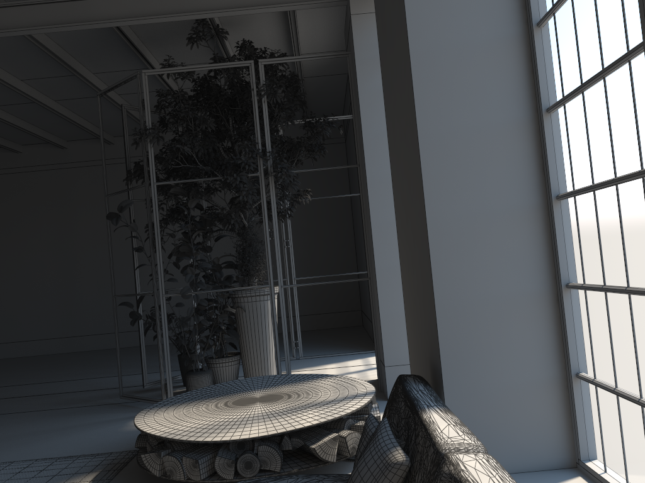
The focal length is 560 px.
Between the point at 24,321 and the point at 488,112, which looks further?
the point at 24,321

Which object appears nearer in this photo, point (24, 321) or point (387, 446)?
point (387, 446)

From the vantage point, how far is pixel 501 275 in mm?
2431

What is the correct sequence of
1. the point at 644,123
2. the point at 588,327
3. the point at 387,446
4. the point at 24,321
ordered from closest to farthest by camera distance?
the point at 644,123, the point at 387,446, the point at 588,327, the point at 24,321

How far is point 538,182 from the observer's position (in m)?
2.45

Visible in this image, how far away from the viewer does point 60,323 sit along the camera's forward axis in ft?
37.2

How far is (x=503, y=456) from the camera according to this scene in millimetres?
2398

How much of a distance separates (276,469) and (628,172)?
7.82ft

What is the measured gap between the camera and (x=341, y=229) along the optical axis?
1140 cm

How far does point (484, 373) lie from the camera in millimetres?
2413

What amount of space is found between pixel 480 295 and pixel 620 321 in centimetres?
58

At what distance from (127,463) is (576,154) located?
3.56 m

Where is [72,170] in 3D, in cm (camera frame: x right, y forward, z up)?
(-514, 1148, 147)

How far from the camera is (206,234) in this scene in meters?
6.68

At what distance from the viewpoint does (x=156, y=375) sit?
24.9 feet

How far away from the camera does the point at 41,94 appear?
8576 millimetres

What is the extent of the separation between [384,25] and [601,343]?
203 cm

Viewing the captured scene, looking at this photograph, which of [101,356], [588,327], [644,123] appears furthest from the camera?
[101,356]

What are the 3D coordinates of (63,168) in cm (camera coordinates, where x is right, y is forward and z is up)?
(-533, 1148, 149)

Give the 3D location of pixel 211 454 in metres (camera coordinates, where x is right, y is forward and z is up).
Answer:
(-0.65, 3.25, -1.24)

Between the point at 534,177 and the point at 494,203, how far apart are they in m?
0.21

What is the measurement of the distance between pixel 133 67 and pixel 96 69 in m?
0.52
